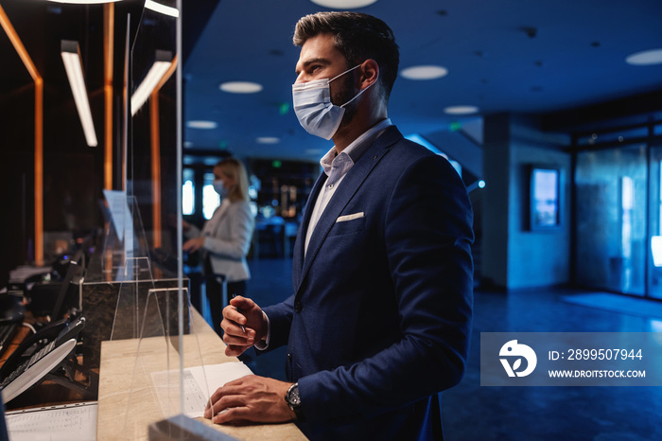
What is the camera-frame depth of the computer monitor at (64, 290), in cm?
182.7
